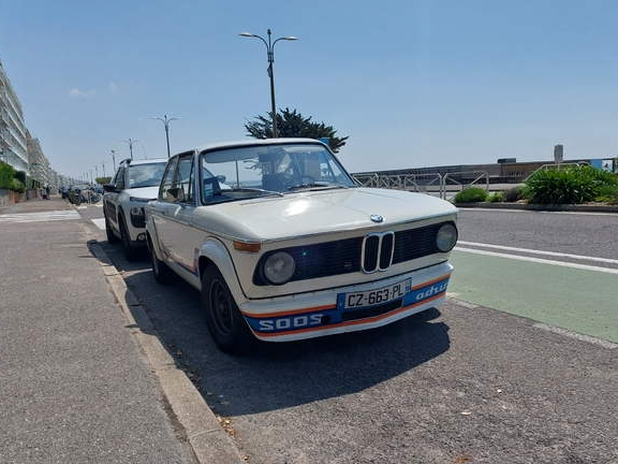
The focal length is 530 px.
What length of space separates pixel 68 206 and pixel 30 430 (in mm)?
35508

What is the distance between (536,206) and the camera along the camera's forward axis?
45.5 ft

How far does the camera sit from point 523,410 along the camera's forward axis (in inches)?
118

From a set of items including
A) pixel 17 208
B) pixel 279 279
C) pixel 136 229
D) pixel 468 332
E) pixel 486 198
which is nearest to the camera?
pixel 279 279

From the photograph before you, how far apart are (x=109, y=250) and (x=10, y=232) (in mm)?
6111

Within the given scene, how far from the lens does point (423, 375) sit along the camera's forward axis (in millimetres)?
3563

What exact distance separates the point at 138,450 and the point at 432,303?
2487mm

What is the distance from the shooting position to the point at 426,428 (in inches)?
114

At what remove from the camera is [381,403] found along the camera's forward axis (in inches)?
126

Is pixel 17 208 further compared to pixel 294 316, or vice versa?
pixel 17 208

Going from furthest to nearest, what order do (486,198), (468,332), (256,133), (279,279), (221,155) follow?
(256,133) → (486,198) → (221,155) → (468,332) → (279,279)

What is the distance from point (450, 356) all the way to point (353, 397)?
94cm

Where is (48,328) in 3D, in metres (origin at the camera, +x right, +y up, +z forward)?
(-2.44, -0.90, 4.96)

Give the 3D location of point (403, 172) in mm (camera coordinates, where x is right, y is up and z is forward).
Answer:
(7358, 4622, 41578)

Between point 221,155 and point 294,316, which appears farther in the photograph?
point 221,155

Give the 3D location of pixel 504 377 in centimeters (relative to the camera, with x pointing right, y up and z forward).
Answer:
(125, -93, 344)

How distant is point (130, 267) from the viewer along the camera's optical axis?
8.38 m

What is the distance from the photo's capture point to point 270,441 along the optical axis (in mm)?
2854

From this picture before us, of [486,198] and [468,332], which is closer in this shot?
[468,332]

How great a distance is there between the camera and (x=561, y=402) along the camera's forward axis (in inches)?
121

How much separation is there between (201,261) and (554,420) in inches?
112

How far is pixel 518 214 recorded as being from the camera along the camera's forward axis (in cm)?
1298

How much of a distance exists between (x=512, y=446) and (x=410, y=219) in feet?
5.80
